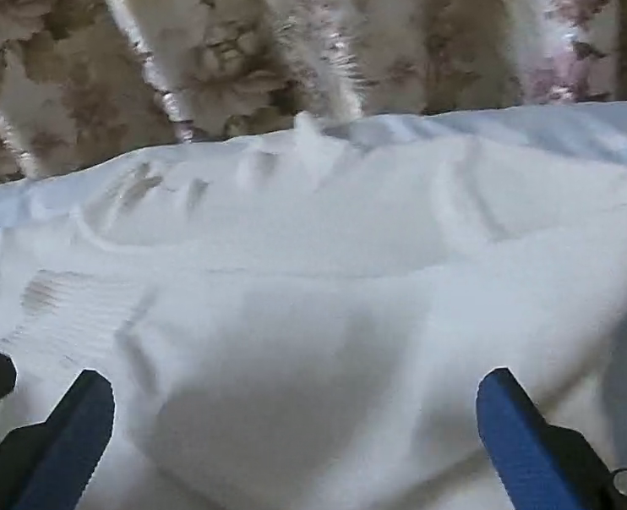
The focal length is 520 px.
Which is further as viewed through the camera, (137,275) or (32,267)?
(32,267)

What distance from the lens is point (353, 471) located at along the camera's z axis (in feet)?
0.59

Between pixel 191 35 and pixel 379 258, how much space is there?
0.40 m

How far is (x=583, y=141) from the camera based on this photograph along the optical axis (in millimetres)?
264

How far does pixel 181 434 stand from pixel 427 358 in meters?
0.11

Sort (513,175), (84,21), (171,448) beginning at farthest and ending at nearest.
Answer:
(84,21) > (513,175) > (171,448)

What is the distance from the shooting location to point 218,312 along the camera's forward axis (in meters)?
0.25

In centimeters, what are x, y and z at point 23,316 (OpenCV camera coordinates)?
(-17.8, 3.9, 28.5)

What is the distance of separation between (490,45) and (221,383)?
17.75 inches

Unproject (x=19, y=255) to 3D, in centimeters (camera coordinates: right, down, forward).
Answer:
(-20.4, 0.2, 32.4)

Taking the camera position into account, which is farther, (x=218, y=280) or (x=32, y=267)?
(x=32, y=267)

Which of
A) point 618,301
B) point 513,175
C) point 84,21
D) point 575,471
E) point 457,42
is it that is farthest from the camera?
point 84,21

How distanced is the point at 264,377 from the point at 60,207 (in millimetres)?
242

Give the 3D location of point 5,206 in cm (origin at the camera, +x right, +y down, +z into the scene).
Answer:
(-26.5, -4.0, 39.4)

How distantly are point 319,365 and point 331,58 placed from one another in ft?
1.08

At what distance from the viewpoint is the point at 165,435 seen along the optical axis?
0.21 m

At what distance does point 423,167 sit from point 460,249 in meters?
0.06

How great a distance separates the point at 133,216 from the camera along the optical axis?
0.32 meters

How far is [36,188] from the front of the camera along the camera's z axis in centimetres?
39.4

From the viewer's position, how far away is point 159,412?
0.22m

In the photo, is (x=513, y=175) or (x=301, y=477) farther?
(x=513, y=175)

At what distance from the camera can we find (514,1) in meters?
0.42

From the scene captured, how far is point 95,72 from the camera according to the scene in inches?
23.64
